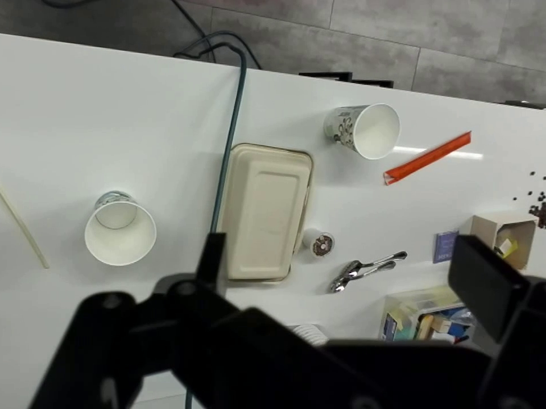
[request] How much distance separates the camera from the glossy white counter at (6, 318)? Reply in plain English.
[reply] I'd say 60.7 cm.
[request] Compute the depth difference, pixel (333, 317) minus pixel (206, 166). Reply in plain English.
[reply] By about 20.6 cm.
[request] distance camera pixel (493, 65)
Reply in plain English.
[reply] Its depth is about 197.0 cm.
